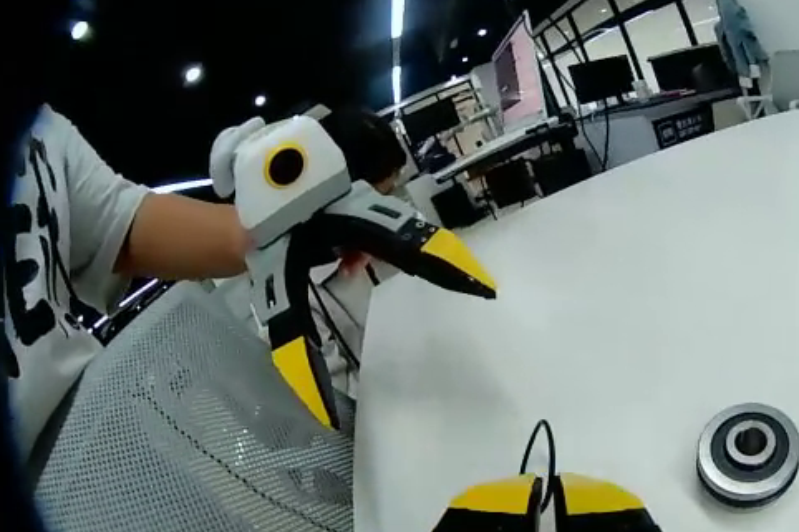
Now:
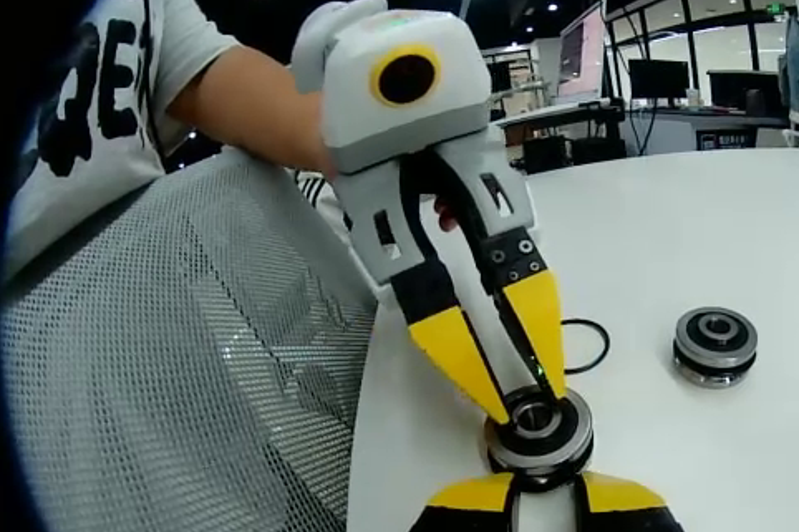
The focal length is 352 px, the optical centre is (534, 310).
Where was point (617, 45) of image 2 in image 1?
[553, 55]
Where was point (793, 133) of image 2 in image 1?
[747, 99]
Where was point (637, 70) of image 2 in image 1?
[578, 75]
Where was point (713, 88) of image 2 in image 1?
[658, 74]
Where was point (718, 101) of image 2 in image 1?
[666, 86]
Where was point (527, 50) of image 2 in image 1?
[468, 80]
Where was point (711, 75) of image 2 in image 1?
[653, 61]
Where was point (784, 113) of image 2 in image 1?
[734, 81]
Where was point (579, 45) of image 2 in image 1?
[512, 67]
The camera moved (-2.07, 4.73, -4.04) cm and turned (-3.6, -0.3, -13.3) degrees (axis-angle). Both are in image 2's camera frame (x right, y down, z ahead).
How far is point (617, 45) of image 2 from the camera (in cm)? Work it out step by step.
In image 1: (553, 55)
Lens distortion: too large to triangulate
Estimated depth ≈ 359.1 cm
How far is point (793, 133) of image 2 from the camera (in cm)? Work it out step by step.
In image 1: (747, 99)
Lens distortion: too large to triangulate
Estimated depth ≈ 156.0 cm
